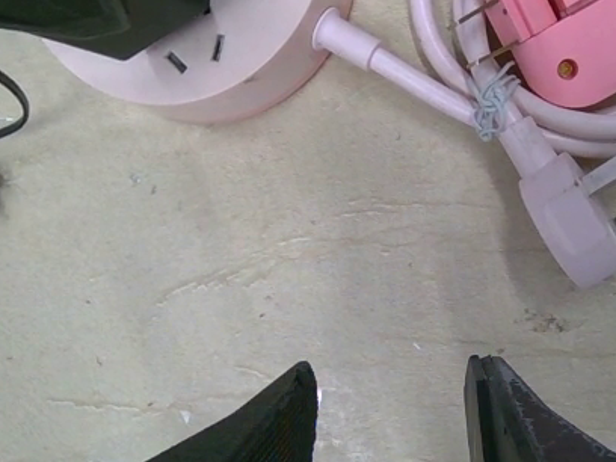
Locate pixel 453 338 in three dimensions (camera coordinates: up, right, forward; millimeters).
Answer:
(-35, 47, 203)

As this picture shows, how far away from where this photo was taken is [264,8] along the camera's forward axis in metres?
0.195

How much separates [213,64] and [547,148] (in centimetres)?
10.0

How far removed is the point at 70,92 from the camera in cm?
25.1

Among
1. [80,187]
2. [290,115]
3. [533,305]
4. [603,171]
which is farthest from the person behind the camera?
[80,187]

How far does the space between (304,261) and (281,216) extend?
0.056 feet

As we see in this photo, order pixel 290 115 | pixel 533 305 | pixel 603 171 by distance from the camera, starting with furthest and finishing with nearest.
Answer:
pixel 290 115 → pixel 533 305 → pixel 603 171

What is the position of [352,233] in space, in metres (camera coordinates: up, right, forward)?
(-0.001, 0.015, 0.215)

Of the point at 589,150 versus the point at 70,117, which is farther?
the point at 70,117

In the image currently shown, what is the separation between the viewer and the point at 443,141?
0.674 ft

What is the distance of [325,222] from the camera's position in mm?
218

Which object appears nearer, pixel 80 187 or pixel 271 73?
pixel 271 73

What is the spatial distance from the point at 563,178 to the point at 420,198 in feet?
0.168

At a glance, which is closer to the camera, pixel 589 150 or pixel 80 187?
pixel 589 150

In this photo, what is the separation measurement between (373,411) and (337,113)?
9.9cm

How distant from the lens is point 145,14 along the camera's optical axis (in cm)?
18.2

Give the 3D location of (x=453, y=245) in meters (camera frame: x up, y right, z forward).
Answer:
(-0.004, 0.047, 0.204)

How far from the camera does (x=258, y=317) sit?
0.225 metres

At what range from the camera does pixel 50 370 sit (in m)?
0.252

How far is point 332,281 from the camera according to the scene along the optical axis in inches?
8.54

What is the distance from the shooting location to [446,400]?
0.203 m

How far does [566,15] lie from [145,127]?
5.72 inches

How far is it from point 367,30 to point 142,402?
0.489 feet
